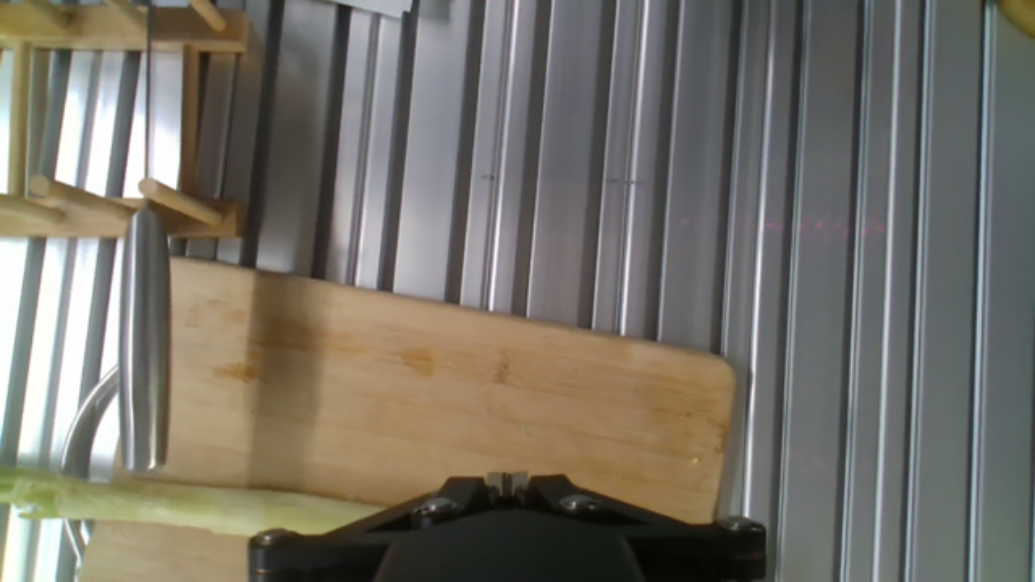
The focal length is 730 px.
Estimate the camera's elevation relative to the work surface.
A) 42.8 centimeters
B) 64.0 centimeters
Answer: A)
